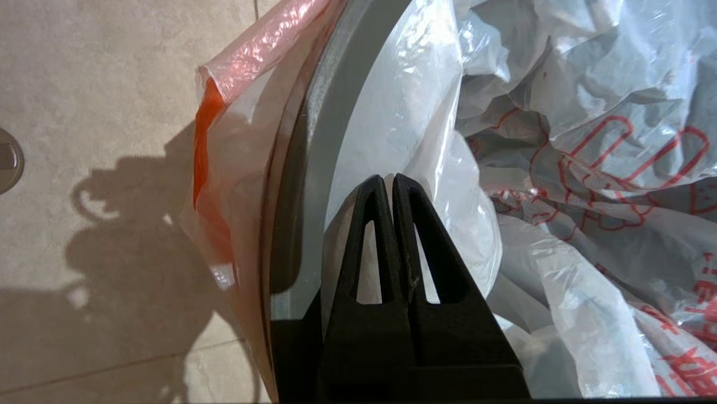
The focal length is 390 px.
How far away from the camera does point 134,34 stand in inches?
12.83

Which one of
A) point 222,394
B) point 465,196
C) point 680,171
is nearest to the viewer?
point 465,196

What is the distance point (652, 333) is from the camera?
0.180 m

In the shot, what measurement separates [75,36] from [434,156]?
33.4cm

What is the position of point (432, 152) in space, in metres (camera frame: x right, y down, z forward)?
(0.027, -0.018, 0.142)

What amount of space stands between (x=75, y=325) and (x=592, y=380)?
36.9 centimetres

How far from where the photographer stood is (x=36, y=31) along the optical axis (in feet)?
1.000

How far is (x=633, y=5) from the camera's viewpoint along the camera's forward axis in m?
0.146

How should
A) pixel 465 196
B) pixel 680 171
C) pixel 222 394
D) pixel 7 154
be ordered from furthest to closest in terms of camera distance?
pixel 222 394 → pixel 7 154 → pixel 680 171 → pixel 465 196

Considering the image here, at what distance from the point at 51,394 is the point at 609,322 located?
0.403 m

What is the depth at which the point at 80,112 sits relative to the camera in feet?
1.029

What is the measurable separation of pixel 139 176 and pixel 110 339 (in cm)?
14.0

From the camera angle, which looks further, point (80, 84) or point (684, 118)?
point (80, 84)

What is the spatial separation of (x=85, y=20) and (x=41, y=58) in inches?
1.83

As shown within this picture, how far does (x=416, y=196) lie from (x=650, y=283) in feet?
0.555

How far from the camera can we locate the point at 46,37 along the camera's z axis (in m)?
0.307

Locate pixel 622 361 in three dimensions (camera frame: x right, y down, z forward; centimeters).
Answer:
(11.3, 6.8, 16.3)

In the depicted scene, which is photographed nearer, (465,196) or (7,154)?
(465,196)

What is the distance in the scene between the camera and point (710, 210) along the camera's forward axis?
19.3cm

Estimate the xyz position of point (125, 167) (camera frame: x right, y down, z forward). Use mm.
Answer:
(-199, -29, 324)

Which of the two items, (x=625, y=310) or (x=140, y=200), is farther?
(x=140, y=200)

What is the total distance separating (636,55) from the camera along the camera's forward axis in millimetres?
156

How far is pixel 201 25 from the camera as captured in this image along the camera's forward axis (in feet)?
1.124
